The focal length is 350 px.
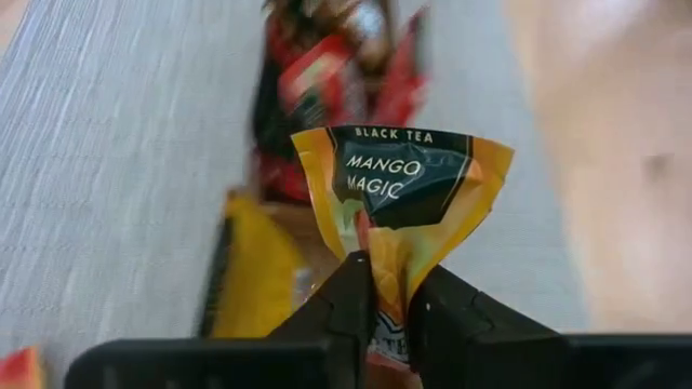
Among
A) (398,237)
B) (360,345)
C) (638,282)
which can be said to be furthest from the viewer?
(638,282)

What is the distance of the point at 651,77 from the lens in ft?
1.021

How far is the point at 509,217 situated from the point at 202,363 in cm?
23.3

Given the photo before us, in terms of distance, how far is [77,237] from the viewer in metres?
0.188

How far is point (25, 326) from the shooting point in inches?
6.63

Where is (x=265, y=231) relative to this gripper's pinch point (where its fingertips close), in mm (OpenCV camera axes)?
(-54, -1, 74)

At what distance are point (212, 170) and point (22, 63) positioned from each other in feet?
0.477

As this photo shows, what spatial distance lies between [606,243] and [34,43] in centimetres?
40.8

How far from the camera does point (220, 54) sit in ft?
0.821

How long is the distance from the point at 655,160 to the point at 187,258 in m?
0.345

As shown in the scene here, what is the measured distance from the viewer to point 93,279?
0.181 metres

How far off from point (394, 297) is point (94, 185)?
198 millimetres

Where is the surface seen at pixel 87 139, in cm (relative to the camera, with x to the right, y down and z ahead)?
(-15.9, -3.5, 21.1)

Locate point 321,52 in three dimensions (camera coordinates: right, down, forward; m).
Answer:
(-0.013, -0.070, 0.167)

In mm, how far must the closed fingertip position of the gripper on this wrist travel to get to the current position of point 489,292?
131

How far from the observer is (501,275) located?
216 millimetres

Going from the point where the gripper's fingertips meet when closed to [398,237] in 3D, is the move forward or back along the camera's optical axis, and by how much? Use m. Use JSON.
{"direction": "back", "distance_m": 0.019}

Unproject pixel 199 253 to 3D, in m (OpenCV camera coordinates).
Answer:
(-0.083, 0.031, 0.194)

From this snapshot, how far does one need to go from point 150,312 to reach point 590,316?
10.03 inches

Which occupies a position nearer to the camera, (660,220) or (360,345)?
(360,345)

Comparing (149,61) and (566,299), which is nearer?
(566,299)

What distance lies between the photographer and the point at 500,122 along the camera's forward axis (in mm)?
264

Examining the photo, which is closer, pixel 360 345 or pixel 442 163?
pixel 360 345

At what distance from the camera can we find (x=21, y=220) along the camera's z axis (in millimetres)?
187

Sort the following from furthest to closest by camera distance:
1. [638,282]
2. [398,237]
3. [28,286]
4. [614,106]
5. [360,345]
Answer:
[614,106] > [638,282] > [28,286] > [398,237] > [360,345]

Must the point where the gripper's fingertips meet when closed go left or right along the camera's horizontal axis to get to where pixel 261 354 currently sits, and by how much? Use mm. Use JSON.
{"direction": "left", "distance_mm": 19}

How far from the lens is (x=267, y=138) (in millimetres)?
153
